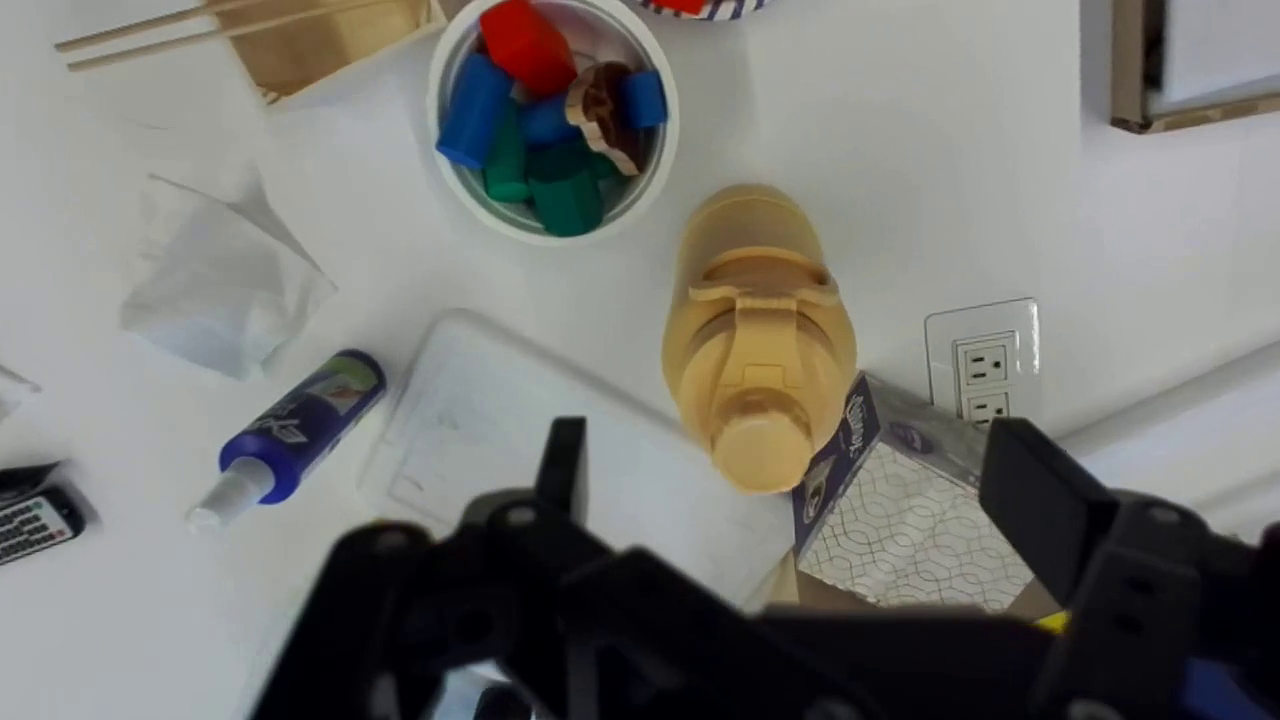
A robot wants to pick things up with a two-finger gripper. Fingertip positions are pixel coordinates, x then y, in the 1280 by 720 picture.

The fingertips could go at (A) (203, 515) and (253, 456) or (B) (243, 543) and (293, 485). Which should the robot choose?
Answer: A

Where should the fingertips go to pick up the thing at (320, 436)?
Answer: [[187, 452], [293, 504]]

